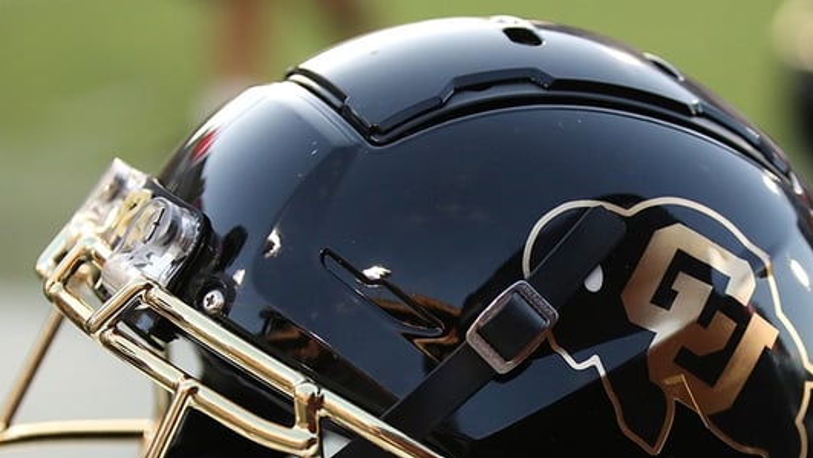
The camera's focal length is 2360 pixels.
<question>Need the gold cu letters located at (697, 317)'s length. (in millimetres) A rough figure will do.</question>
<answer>Approximately 69 mm</answer>
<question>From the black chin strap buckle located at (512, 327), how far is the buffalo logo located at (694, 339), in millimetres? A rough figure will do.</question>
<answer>Approximately 72 mm</answer>
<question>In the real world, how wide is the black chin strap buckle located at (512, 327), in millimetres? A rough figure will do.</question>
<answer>Approximately 30 mm</answer>
